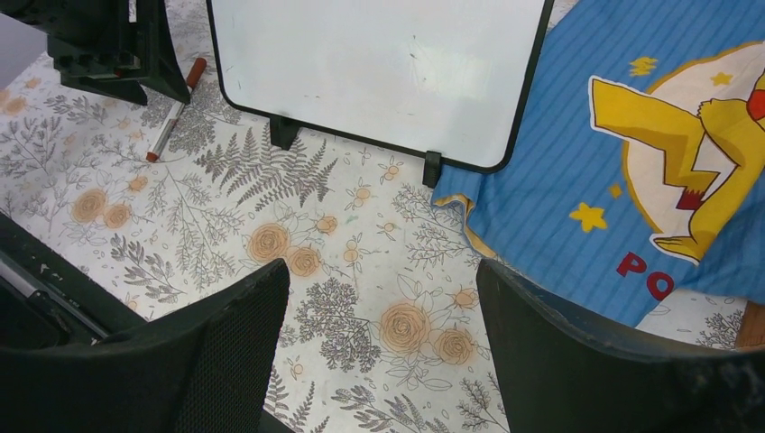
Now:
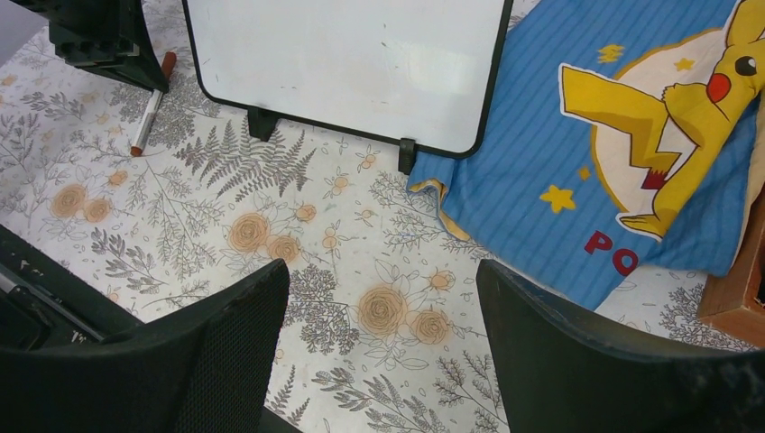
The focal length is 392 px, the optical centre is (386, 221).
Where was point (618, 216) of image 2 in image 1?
[652, 237]
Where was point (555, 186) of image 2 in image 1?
[585, 203]
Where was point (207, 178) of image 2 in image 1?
[226, 186]
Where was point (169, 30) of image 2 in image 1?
[190, 35]
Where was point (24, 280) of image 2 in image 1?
[44, 284]
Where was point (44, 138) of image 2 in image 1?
[66, 142]
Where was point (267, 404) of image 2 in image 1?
[285, 421]
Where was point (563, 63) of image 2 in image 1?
[593, 76]
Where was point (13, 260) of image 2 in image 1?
[33, 263]
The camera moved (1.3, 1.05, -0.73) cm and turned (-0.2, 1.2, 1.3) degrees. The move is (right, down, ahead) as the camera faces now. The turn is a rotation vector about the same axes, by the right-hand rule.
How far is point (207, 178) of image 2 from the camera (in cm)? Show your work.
Same point in image 1: (226, 186)
Lens distortion: small
Without the rotation = (226, 186) rotated by (0.2, -1.2, -1.3) degrees = (216, 188)
Shift in y = 188 - 178 = 10 px
Pixels from centre = 188 - 221 = -33 px
Depth = (focal length * move down - pixels from centre * move ahead) / shift = (392 * 1.05 - (-33) * (-0.73)) / 10 = (411.6 - 24.09) / 10 = 387.51 / 10 = 38.8 cm
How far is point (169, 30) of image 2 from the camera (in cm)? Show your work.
Same point in image 1: (190, 35)
Lens distortion: small
Without the rotation = (190, 35) rotated by (0.2, -1.2, -1.3) degrees = (175, 36)
Shift in x = 175 - 169 = 6 px, too small to triangulate
Depth by eye ~ 49.7 cm
